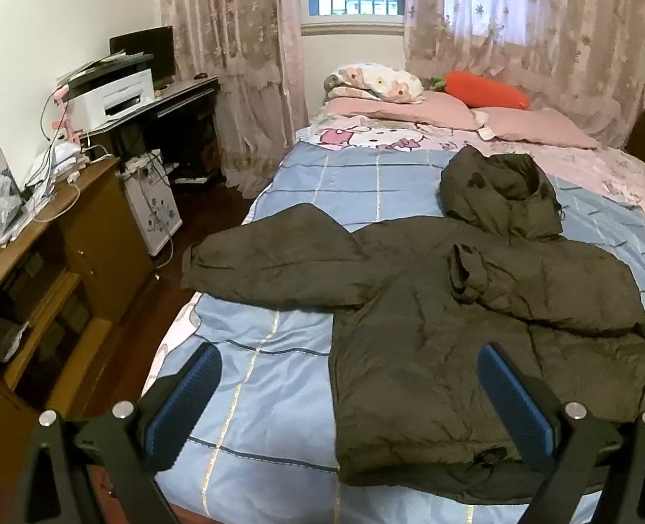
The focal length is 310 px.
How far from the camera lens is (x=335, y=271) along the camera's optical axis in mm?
479

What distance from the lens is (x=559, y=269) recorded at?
43.7 cm

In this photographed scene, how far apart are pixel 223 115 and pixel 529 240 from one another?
5.721 ft

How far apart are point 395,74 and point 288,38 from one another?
650mm

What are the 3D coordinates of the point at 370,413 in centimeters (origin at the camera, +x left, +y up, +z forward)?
(-4.9, -16.2, 30.2)

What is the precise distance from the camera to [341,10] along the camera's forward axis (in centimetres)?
136.0

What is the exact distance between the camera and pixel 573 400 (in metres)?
0.283

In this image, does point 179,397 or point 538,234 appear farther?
point 538,234

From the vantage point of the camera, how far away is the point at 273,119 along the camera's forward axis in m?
1.618

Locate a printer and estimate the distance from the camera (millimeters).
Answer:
[110, 96], 913 millimeters

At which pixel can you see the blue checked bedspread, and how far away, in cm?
(273, 389), 38.8 cm

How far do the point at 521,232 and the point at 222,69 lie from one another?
170.2cm

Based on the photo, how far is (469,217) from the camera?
600mm

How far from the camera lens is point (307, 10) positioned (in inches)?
52.68

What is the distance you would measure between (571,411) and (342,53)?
1.796 metres

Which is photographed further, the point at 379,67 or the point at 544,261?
the point at 379,67

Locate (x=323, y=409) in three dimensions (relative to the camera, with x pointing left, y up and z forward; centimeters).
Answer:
(0.1, -18.5, 36.1)

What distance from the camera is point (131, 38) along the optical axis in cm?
110.7

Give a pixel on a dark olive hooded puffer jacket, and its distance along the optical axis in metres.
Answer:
(475, 339), 0.395 metres

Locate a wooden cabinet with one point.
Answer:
[19, 288]

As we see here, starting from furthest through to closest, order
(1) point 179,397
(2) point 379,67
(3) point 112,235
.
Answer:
1. (2) point 379,67
2. (3) point 112,235
3. (1) point 179,397
